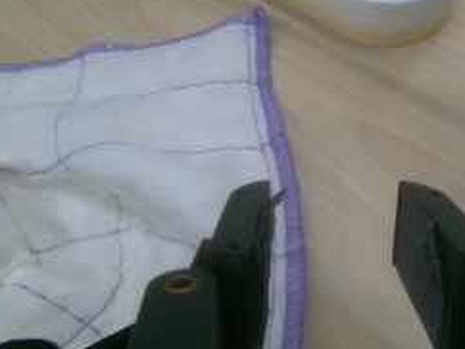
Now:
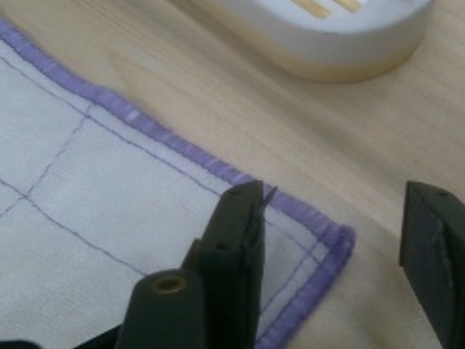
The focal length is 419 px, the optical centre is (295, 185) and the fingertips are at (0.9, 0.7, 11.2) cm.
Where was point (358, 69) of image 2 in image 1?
[403, 34]
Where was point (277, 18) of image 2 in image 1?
out of view
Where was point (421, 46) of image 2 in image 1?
[449, 21]
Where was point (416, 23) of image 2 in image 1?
out of view
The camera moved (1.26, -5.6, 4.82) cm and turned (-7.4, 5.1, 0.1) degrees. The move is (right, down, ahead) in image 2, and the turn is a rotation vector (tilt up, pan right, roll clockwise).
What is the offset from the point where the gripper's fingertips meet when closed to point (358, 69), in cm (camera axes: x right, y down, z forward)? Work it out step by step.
In image 1: (403, 34)
Lens distortion: small
Without the rotation = (403, 34) rotated by (7.4, -5.1, -0.1) degrees = (369, -27)
Disparity in y = -27 - 69 = -96 px
Pixels from centre = -27 - 185 = -212 px
Depth = (focal length × move down - pixels from centre × move ahead) / disparity = (419 × (-5.6) - (-212) × 4.82) / (-96) = (-2346.4 - (-1021.84)) / (-96) = -1324.56 / (-96) = 13.8 cm
Right of the camera = (x - centre x) × depth / focal length = (358 - 295) × 13.8 / 419 = 2.1 cm
Down from the camera = (y - centre y) × depth / focal length = (69 - 185) × 13.8 / 419 = -3.8 cm
From the fingertips = (right, down, depth) - fingertips = (2.1, -3.8, 13.8) - (0.9, 0.7, 11.2) = (1.2, -4.5, 2.6) cm
Is that point where the fingertips would close? no
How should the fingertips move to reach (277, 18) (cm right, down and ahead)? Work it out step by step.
In image 1: out of view, so can't triangulate
Depth by eye ≈ 12.2 cm
Right of the camera = (x - centre x) × depth / focal length = (277 - 295) × 12.2 / 419 = -0.5 cm
Down from the camera = (y - centre y) × depth / focal length = (18 - 185) × 12.2 / 419 = -4.9 cm
From the fingertips = (right, down, depth) - fingertips = (-0.5, -4.9, 12.2) - (0.9, 0.7, 11.2) = (-1.4, -5.6, 1.0) cm
Is that point where the fingertips would close? no
